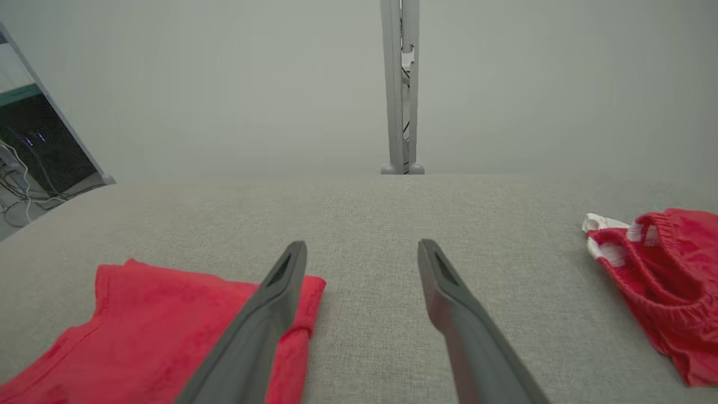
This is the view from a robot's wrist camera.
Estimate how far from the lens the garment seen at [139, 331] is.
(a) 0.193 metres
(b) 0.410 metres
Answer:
(a) 0.193 metres
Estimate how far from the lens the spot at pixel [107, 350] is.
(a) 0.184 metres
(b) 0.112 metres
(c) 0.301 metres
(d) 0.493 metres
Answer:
(a) 0.184 metres
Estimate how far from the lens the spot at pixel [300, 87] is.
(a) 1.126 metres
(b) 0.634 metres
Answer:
(b) 0.634 metres
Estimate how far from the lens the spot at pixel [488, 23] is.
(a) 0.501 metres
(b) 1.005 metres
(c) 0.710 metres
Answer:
(a) 0.501 metres
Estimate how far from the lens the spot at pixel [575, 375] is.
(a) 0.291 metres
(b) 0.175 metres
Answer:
(b) 0.175 metres
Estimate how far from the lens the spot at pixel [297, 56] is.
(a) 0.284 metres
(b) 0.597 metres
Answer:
(b) 0.597 metres
